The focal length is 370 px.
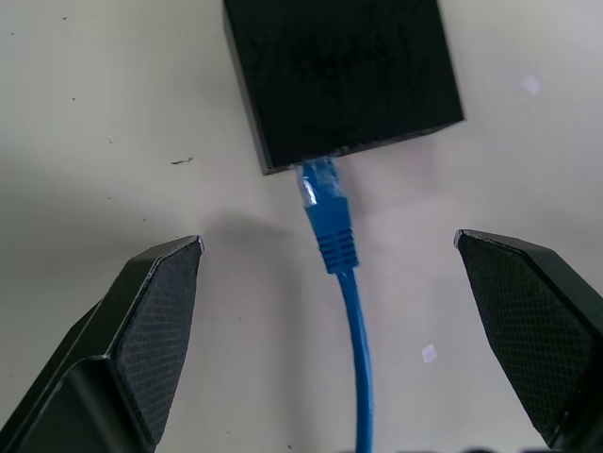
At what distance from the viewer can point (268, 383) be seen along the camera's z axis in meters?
0.11

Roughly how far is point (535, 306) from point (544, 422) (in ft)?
0.07

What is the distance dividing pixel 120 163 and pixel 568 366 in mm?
111

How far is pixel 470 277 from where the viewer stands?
96 mm

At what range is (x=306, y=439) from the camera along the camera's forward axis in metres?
0.11

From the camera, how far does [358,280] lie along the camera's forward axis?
0.12 meters

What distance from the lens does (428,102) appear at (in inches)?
3.98

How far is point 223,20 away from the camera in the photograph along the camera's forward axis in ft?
0.33

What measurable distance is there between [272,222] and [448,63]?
66 millimetres

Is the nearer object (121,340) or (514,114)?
(121,340)

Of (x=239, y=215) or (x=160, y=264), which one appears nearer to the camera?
(x=160, y=264)

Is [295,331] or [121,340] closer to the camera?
[121,340]

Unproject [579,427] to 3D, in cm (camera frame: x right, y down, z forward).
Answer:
(5.0, 3.5, 6.5)

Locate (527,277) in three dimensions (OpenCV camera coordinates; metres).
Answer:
(0.045, 0.010, 0.073)

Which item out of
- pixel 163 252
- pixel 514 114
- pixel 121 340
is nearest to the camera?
pixel 121 340

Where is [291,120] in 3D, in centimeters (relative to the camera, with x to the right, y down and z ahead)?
(-0.1, -2.7, 9.4)

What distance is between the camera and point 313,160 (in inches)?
3.82

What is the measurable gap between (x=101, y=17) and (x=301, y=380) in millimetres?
117

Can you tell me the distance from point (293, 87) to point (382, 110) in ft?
0.08

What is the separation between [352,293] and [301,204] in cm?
3.1

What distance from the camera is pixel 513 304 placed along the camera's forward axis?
0.251ft

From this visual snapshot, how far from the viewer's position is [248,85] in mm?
92

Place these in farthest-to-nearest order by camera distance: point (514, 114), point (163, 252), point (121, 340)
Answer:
1. point (514, 114)
2. point (163, 252)
3. point (121, 340)
